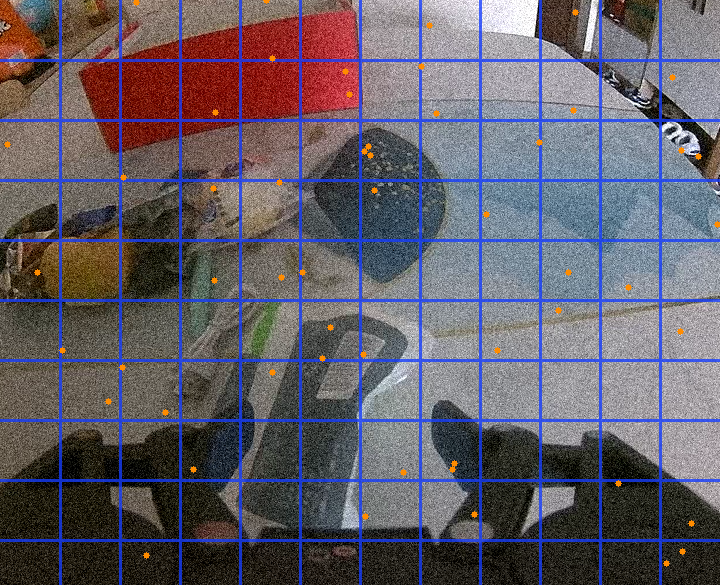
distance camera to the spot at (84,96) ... 22.0 inches.
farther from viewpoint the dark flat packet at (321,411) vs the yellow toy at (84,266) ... The yellow toy.
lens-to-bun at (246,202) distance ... 10.4 inches.
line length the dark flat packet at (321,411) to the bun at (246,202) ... 6.3 inches.
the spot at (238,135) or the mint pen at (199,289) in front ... The mint pen at (199,289).
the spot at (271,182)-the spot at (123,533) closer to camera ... The spot at (123,533).
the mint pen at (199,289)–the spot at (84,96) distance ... 22.5 inches.
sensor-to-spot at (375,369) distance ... 6.3 inches.
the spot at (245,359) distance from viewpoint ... 7.9 inches.
